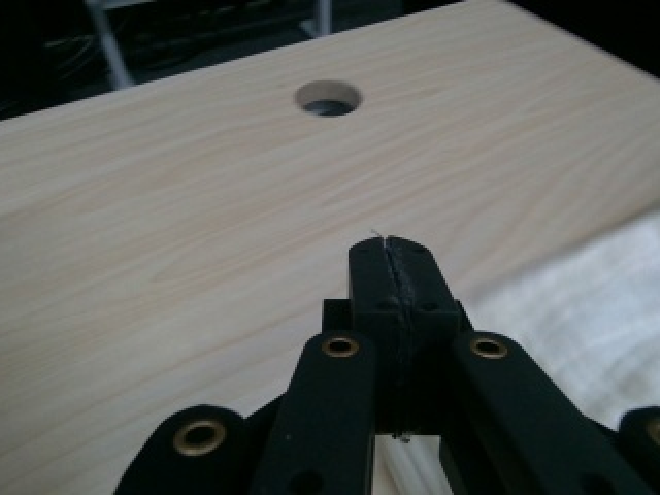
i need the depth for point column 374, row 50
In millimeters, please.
379
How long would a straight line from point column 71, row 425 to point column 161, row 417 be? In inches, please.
1.4
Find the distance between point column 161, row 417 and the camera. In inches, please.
7.3
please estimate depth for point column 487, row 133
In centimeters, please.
30.9
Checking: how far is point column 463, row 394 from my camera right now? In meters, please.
0.068
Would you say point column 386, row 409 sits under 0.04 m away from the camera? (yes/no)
No.
